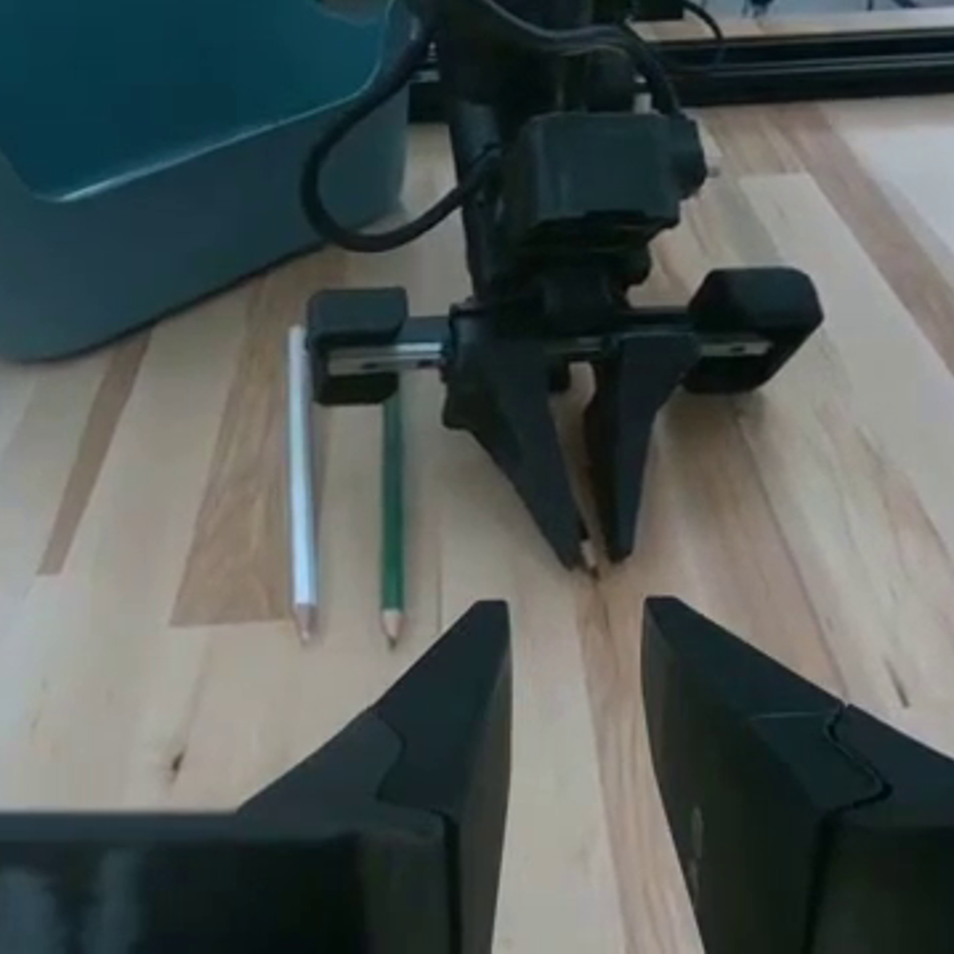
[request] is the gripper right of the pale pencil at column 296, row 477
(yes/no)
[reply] Yes
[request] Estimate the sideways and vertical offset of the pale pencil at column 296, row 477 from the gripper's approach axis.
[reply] Move the gripper 0.087m left and 0.059m down.
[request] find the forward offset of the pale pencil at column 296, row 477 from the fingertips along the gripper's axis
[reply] Estimated 0.213m.
